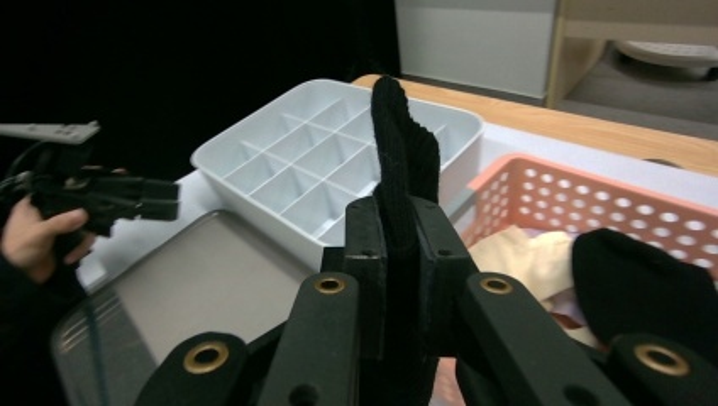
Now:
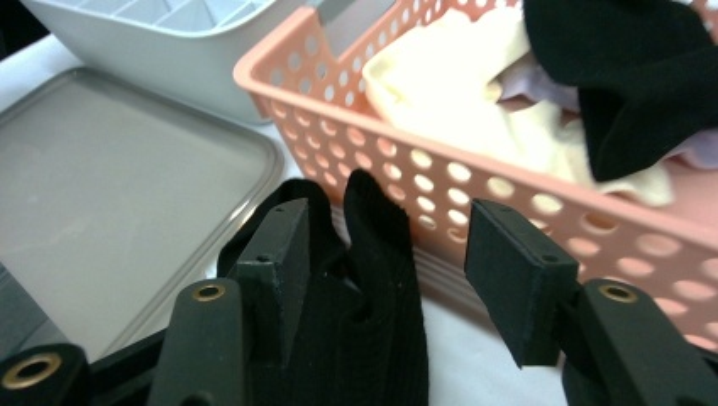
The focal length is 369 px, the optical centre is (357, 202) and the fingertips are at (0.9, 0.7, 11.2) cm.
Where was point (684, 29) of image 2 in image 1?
[704, 303]
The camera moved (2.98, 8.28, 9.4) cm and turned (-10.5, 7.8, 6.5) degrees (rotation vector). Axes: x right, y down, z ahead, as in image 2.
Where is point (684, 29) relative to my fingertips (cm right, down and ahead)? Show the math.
In image 1: (704, 303)
Lens distortion: small
Without the rotation = (704, 303) rotated by (10.5, -7.8, -6.5) degrees = (618, 194)
Parallax in y = 194 − 29 = 165 px
Pixels from centre = 194 − 202 = -8 px
Depth = (focal length × move down − pixels from centre × move ahead) ÷ parallax = (369 × 8.28 − (-8) × 9.4) ÷ 165 = (3055.32 − (-75.2)) ÷ 165 = 3130.52 ÷ 165 = 19.0 cm
Right of the camera = (x − centre x) × depth ÷ focal length = (684 − 357) × 19.0 ÷ 369 = 16.8 cm
Down from the camera = (y − centre y) × depth ÷ focal length = (29 − 202) × 19.0 ÷ 369 = -8.9 cm
From the fingertips = (right, down, depth) − fingertips = (16.8, -8.9, 19.0) − (0.9, 0.7, 11.2) = (15.9, -9.6, 7.8) cm
Would the fingertips close on that exact spot? no
